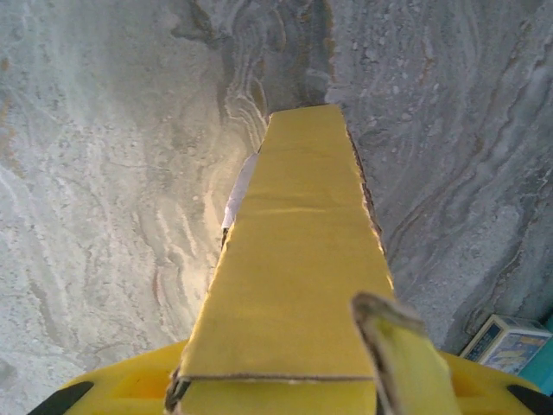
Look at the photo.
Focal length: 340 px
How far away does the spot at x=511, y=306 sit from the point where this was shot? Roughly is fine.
286 millimeters.
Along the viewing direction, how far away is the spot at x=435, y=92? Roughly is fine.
173 millimeters.
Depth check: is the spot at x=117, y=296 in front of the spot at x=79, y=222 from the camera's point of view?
Nope.
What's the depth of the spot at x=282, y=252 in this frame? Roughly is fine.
80 millimeters.
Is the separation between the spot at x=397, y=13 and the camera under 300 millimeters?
Yep.
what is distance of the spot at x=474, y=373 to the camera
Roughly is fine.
60 millimeters.
